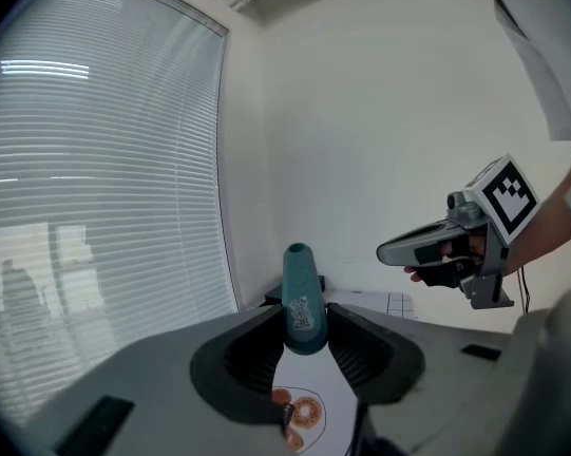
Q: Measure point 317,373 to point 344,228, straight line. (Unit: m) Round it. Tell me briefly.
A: Point 317,373 and point 344,228 sit about 0.50 m from each other.
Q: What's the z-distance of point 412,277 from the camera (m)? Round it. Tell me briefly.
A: Seen from the camera, point 412,277 lies at a depth of 0.18 m.
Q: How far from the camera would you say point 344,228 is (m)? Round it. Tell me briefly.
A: Along the camera's viewing axis, point 344,228 is 0.62 m out.
